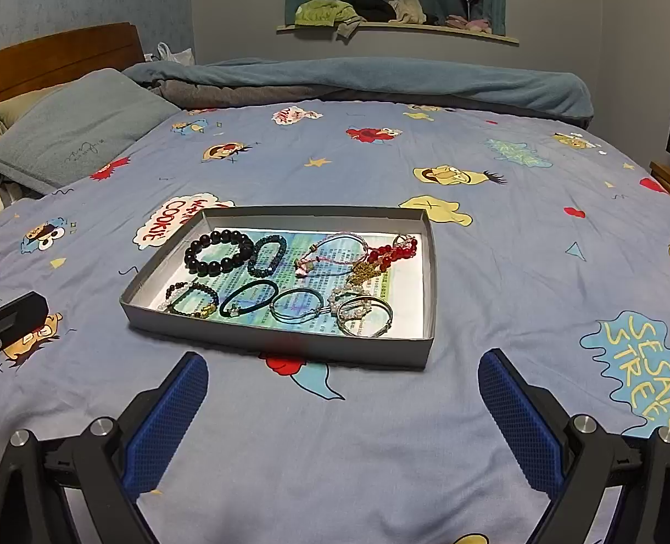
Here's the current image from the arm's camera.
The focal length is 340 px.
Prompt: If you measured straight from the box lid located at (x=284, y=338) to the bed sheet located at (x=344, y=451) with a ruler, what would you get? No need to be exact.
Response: ~0.10 m

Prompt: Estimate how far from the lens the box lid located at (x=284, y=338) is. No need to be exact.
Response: ~0.26 m

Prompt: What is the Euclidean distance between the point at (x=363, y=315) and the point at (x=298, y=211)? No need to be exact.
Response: ~0.17 m

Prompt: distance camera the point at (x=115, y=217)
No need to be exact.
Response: ~0.49 m

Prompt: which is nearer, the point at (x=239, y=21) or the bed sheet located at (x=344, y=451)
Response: the bed sheet located at (x=344, y=451)

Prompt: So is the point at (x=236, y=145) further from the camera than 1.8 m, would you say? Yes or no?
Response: no

